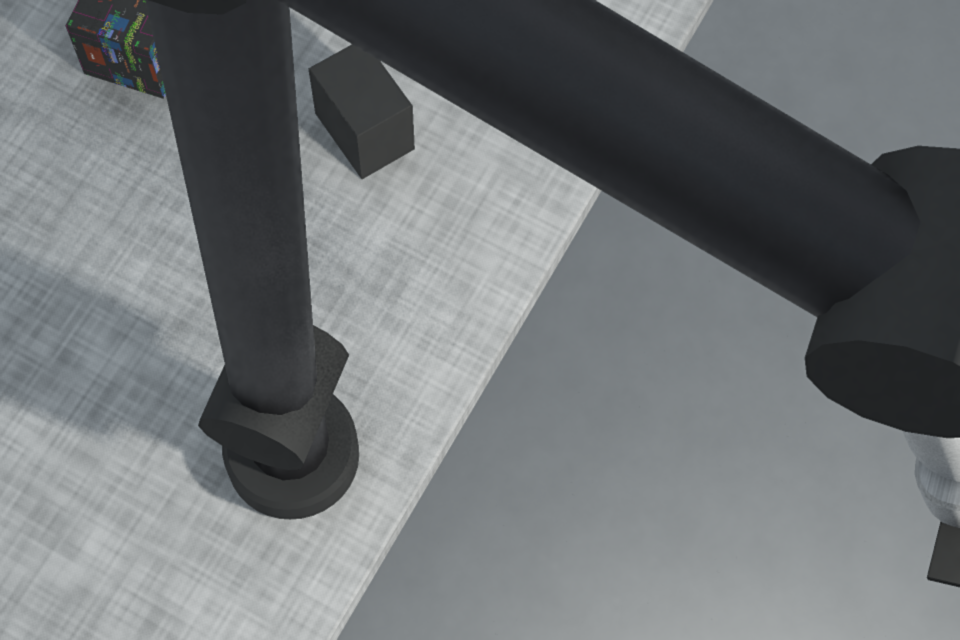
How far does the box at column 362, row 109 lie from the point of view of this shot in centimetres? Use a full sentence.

The estimated depth of the box at column 362, row 109 from the camera is 135 centimeters.

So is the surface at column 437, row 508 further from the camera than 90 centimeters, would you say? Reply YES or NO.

YES

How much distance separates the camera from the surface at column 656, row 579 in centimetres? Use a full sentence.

The picture puts the surface at column 656, row 579 at a depth of 200 centimeters.

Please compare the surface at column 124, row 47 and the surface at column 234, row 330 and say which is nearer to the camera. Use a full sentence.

For the surface at column 124, row 47 versus the surface at column 234, row 330, closer to the camera is the surface at column 234, row 330.

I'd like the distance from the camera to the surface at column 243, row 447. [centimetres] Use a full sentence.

The distance between the camera and the surface at column 243, row 447 comes out to 118 centimeters.

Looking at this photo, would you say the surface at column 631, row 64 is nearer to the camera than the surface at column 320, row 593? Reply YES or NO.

YES

